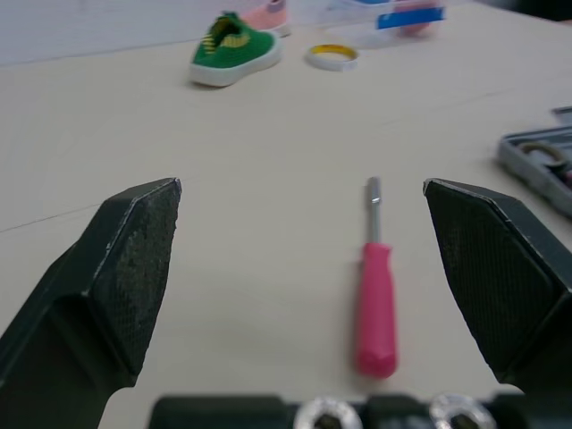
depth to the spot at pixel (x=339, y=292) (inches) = 9
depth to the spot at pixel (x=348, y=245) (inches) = 10
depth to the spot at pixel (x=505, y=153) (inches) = 13
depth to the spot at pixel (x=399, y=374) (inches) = 7
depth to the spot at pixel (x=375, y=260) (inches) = 9
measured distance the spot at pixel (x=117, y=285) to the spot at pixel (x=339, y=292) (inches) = 7
